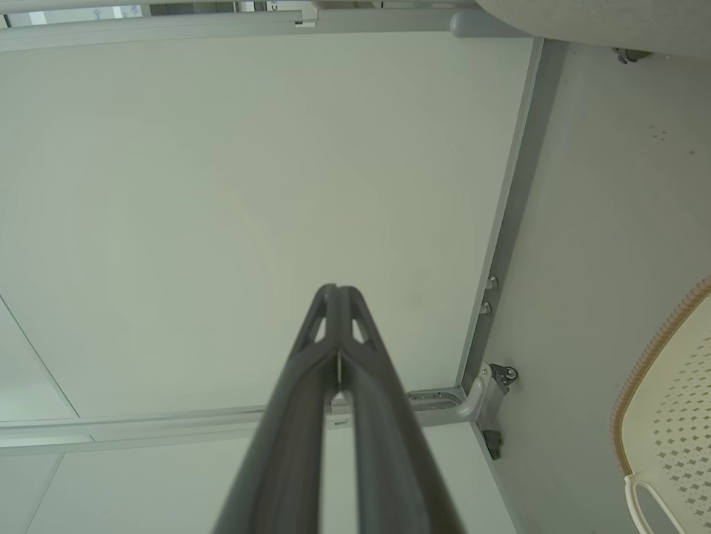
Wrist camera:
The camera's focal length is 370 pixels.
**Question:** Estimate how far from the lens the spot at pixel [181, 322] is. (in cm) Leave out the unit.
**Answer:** 89.3

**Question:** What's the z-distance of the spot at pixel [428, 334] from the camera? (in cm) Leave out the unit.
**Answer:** 102.7

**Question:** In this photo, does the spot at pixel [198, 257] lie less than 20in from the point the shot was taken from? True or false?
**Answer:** False.

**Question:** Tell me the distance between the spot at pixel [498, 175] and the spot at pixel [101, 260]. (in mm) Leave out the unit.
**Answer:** 896

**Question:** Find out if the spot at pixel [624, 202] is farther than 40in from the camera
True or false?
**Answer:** False.

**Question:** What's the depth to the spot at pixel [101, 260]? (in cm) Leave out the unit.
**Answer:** 77.2

